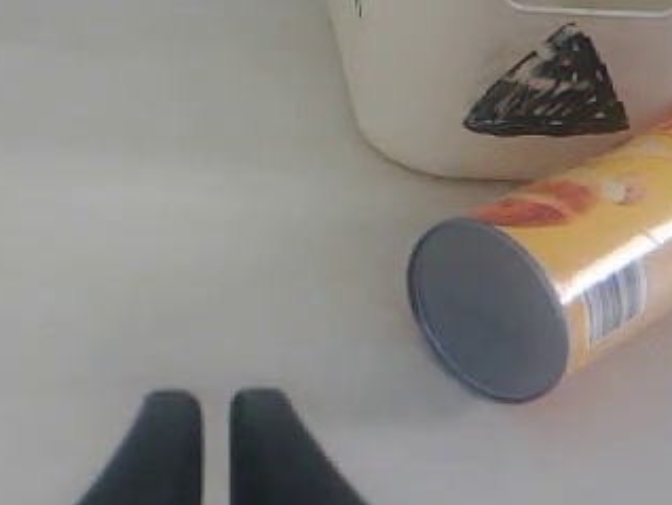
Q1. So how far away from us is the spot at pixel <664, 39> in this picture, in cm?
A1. 44.4 centimetres from the camera.

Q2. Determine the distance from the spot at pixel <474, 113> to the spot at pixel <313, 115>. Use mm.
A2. Roughly 101 millimetres in a straight line.

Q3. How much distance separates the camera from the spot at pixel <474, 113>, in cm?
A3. About 46.4 centimetres from the camera.

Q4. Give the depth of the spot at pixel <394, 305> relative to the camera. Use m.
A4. Estimated at 0.419 metres.

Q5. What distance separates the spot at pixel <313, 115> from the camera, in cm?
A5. The depth is 53.4 centimetres.

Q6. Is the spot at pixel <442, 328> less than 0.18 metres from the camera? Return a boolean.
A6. false

